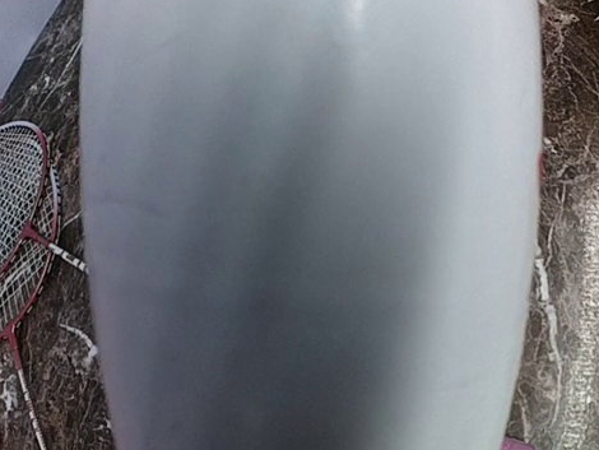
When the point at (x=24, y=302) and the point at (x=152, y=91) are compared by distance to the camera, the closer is the point at (x=152, y=91).
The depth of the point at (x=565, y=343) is 20.1 centimetres.
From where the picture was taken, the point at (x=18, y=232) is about 36.5 centimetres away.
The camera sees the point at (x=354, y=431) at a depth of 4.9 centimetres.
